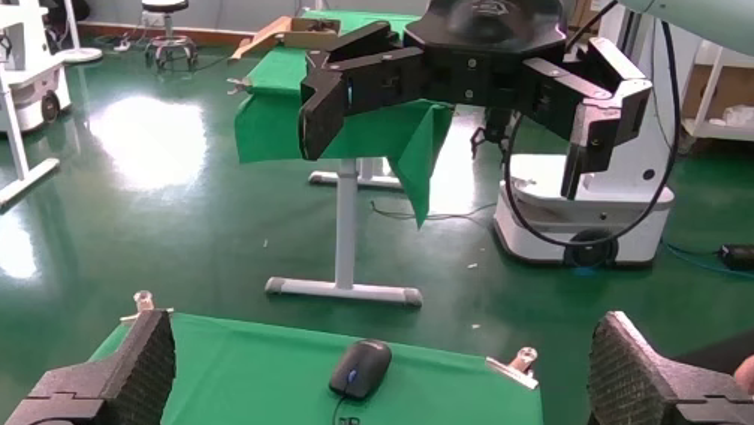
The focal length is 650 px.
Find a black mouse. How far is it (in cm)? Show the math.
Location: (361, 368)
Opposite edges: (339, 358), (382, 379)
Apparent span = √((382 − 339)² + (379 − 358)²) = 48 px
Real span ≈ 6.1 cm
Depth = focal length × real span / apparent span = 650 × 6.1 / 48 = 82.6 cm
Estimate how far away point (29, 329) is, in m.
1.994
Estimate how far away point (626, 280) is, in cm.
233.0
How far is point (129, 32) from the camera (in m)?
4.722
